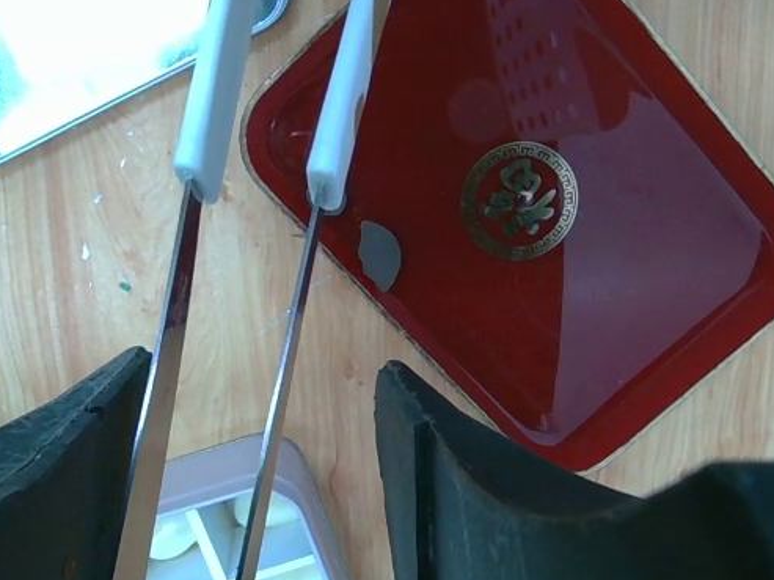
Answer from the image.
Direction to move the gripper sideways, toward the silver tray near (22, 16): left.
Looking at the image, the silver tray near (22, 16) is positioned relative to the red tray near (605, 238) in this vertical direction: up.
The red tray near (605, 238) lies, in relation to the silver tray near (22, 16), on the right side of it in the image.
